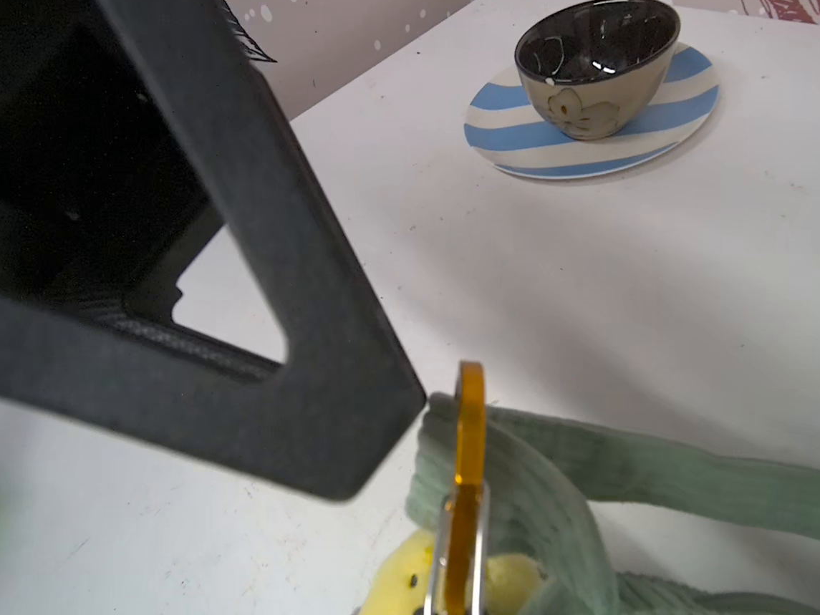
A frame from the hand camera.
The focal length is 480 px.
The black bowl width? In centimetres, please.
10.7 cm
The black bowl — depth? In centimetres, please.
37.7 cm
